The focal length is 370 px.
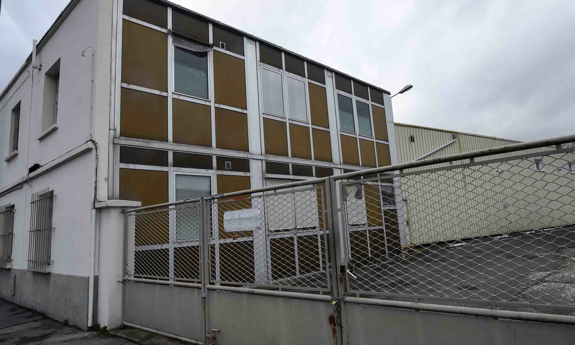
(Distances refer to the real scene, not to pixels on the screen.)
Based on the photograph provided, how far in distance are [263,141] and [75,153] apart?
3.91 m

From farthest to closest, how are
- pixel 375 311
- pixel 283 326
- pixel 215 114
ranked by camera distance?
pixel 215 114, pixel 283 326, pixel 375 311

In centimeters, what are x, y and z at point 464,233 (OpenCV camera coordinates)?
(157, 54, 323)

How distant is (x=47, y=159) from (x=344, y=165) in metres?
7.41

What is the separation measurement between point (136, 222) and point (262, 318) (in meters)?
3.12

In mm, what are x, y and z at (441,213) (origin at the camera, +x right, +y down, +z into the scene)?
(4357, 1161, 10308)

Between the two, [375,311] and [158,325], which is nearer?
[375,311]

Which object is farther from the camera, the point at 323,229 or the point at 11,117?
the point at 11,117

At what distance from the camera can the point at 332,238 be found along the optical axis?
351 cm

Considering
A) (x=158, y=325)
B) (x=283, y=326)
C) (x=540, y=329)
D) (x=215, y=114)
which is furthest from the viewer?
(x=215, y=114)

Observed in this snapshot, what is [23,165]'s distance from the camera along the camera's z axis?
9.47 meters

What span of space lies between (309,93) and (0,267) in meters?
9.68

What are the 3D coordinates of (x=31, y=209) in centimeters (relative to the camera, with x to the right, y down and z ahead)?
(-583, 84, 848)

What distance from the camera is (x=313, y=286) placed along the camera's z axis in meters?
4.09

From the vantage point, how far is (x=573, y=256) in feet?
12.9

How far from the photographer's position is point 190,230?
6190 millimetres

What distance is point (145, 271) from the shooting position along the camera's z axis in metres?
6.05

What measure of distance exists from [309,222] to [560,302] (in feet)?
14.0

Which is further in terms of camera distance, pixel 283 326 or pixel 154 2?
pixel 154 2

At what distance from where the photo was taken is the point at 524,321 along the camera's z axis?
249 centimetres

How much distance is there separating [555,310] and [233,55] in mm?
7713

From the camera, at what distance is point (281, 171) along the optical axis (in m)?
9.05

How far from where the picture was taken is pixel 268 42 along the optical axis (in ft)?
31.1
